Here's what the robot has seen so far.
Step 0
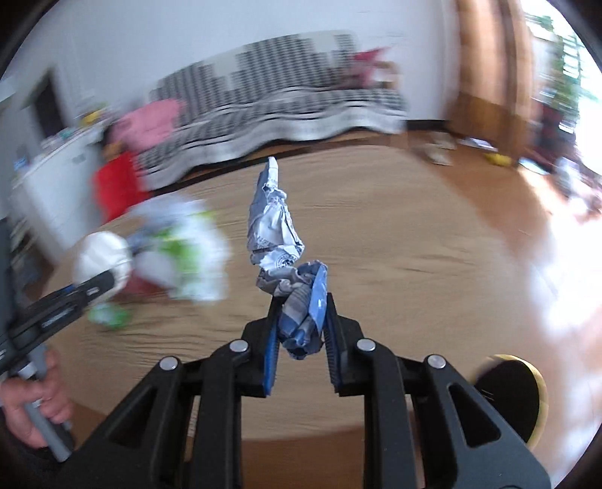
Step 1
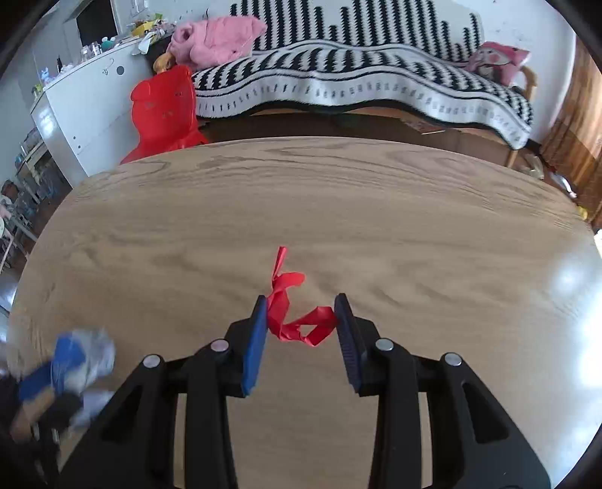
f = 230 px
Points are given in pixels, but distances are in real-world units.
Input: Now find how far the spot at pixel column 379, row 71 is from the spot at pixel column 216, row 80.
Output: roughly 590 millimeters
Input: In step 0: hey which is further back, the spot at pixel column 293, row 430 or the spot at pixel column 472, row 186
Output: The spot at pixel column 472, row 186 lies farther out.
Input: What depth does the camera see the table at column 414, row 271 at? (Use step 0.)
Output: The table at column 414, row 271 sits about 243 millimeters away.
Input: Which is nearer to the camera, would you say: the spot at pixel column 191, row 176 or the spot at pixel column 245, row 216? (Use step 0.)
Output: Going with the spot at pixel column 245, row 216.
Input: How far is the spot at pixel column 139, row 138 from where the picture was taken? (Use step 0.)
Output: I'd estimate 968 millimeters.
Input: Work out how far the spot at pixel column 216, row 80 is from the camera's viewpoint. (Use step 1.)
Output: The spot at pixel column 216, row 80 sits about 666 millimeters away.
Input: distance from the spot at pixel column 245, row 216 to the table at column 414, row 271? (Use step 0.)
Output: They're about 276 millimeters apart.
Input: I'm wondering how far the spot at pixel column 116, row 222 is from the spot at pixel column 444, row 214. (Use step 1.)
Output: 389 millimeters
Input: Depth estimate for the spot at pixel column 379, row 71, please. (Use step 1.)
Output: The spot at pixel column 379, row 71 sits about 560 millimeters away.
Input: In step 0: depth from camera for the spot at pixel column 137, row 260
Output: Looks like 262 millimeters.
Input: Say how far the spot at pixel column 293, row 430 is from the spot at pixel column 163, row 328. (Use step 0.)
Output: The distance is about 204 millimeters.
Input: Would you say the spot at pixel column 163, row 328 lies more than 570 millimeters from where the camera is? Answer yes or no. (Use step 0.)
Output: No.
